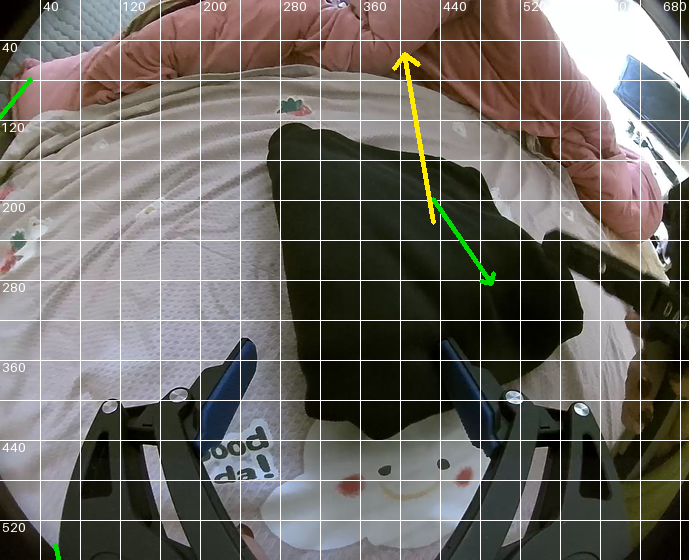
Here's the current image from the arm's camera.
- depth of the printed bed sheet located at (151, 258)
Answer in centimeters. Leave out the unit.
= 16.7
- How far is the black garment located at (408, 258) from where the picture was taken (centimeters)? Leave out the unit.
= 12.0
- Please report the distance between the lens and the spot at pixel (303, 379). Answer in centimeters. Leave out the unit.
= 13.6
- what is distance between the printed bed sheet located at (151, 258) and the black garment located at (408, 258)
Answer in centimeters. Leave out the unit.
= 18.6
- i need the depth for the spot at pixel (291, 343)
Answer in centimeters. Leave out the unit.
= 14.8
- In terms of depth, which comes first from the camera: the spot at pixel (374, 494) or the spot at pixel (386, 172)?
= spot at pixel (374, 494)
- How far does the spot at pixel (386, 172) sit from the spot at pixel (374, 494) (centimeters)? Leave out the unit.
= 19.4
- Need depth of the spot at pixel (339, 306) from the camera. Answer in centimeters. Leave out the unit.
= 10.7
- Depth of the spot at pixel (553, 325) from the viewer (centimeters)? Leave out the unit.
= 13.0
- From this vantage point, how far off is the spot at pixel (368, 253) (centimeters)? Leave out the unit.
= 11.9
